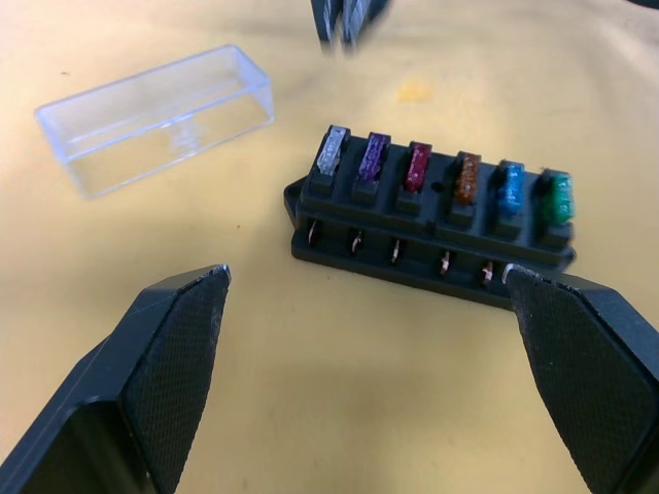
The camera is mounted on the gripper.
[request] Which object lies further away from the lens, the surface at (x=473, y=71) or the surface at (x=246, y=225)? Tell me briefly.
[reply] The surface at (x=473, y=71) is more distant.
[request] What is the depth value of the surface at (x=208, y=300)? Roughly is fine. Tell me briefly.
[reply] Looks like 87 mm.
[request] How far from the camera would you say the surface at (x=520, y=187) is? Roughly is fine. Tell me briefly.
[reply] About 136 mm from the camera.
